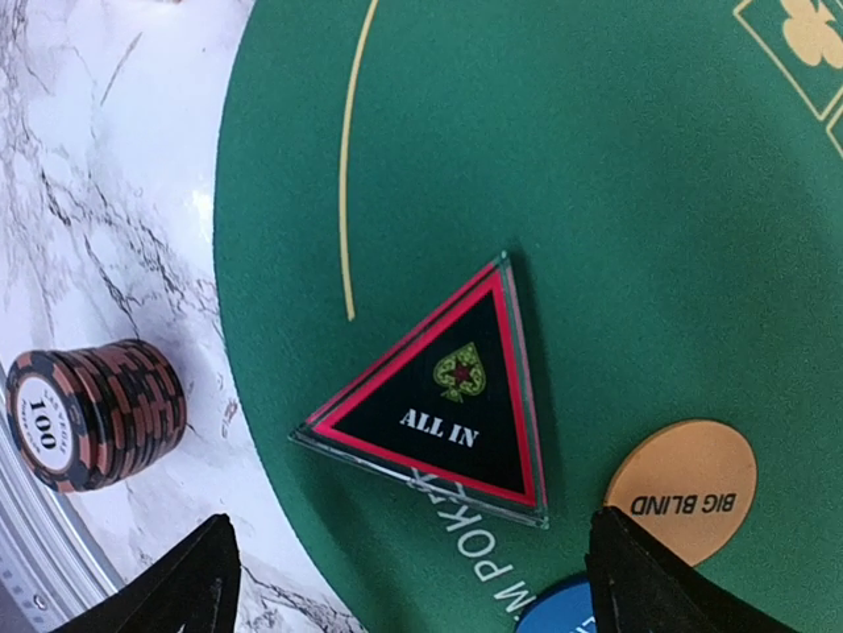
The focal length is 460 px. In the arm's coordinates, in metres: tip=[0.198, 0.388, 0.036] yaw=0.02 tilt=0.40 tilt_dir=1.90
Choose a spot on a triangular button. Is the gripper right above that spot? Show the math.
Triangular button: pixel (440, 409)
Where the gripper would land: (425, 500)
Gap right in the picture ≈ 0.004 m
Gap up in the picture ≈ 0.028 m
Picture right, in the arm's axes = (cos(yaw), sin(yaw)) = (cos(0.02), sin(0.02)) = (1.000, 0.020)
Picture up, in the arm's axes = (-sin(yaw), cos(yaw)) = (-0.020, 1.000)
Move = gap right × picture right + gap up × picture up = 0.004 × (1.000, 0.020) + 0.028 × (-0.020, 1.000) = (0.003, 0.028) m
Target = tip + move = (0.198, 0.388) + (0.003, 0.028) = (0.201, 0.416) m
Length of the move = √(0.003² + 0.028²) = 0.028 m
Lined up (within 0.02 m)? 0.028 ≥ 0.02, so no
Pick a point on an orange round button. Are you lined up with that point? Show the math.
Orange round button: pixel (686, 484)
Where the gripper would land: (425, 500)
Gap right in the picture ≈ 0.072 m
Gap up in the picture ≈ 0.004 m
Picture right, in the arm's axes = (cos(yaw), sin(yaw)) = (cos(0.02), sin(0.02)) = (1.000, 0.020)
Picture up, in the arm's axes = (-sin(yaw), cos(yaw)) = (-0.020, 1.000)
Move = gap right × picture right + gap up × picture up = 0.072 × (1.000, 0.020) + 0.004 × (-0.020, 1.000) = (0.072, 0.005) m
Target = tip + move = (0.198, 0.388) + (0.072, 0.005) = (0.270, 0.393) m
Length of the move = √(0.072² + 0.005²) = 0.072 m
Lined up (within 0.02 m)? 0.072 ≥ 0.02, so no
